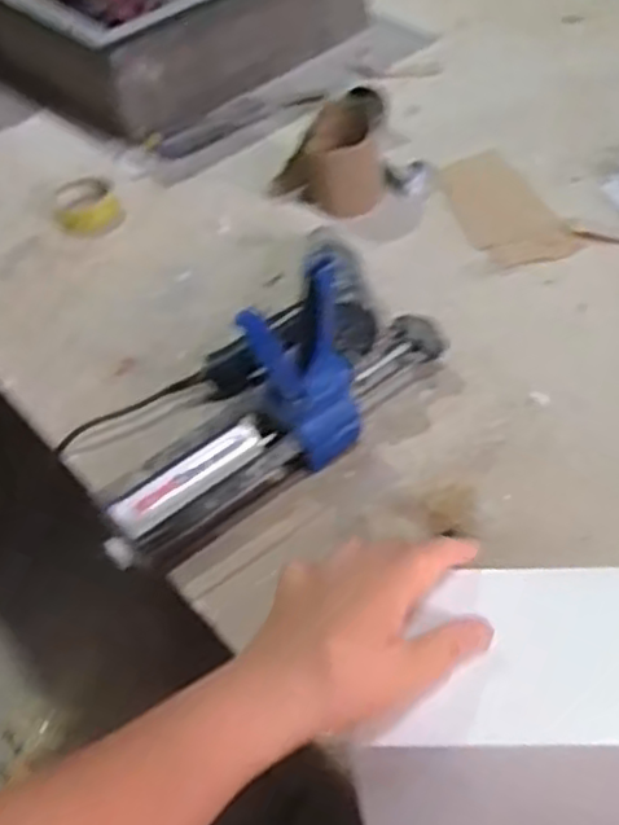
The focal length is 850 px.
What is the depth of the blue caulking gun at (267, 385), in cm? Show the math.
Endpoints: (374, 302), (118, 562)
Real span ~ 33.6 cm
Span in pixels = sqrt((374 - 118)**2 + (562 - 302)**2) = 365 px
Depth = focal length * real span / span in pixels = 850 * 33.6 / 365 = 78.2 cm
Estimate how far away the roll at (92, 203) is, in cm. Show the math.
Endpoints: (52, 209), (124, 209)
Real span ~ 9.6 cm
Span in pixels = 124 - 52 = 72 px
Depth = focal length * real span / span in pixels = 850 * 9.6 / 72 = 113.3 cm
